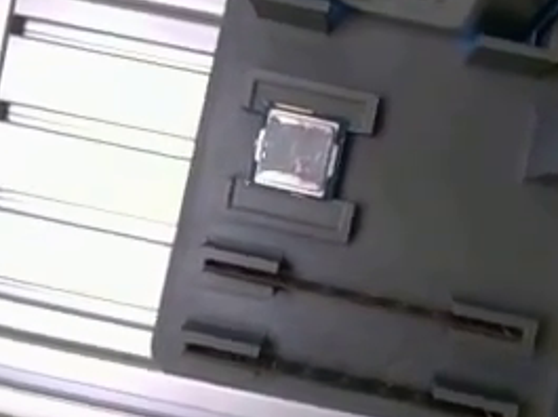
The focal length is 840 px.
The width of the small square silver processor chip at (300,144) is 1.4 in.
